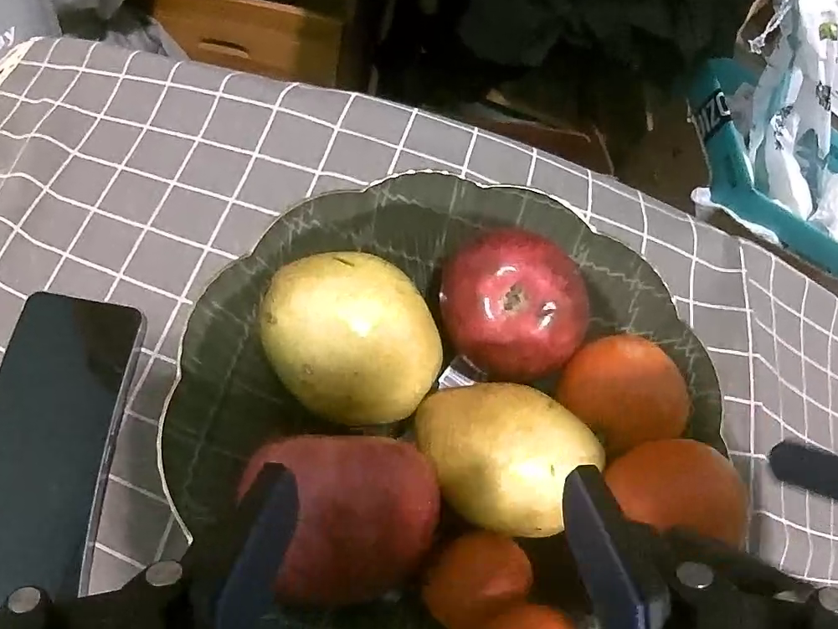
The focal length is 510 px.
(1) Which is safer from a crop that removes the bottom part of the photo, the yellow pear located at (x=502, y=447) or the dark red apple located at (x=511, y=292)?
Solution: the dark red apple
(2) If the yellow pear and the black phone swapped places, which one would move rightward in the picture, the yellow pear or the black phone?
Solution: the black phone
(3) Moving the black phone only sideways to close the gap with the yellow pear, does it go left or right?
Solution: right
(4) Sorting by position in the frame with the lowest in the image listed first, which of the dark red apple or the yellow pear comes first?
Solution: the yellow pear
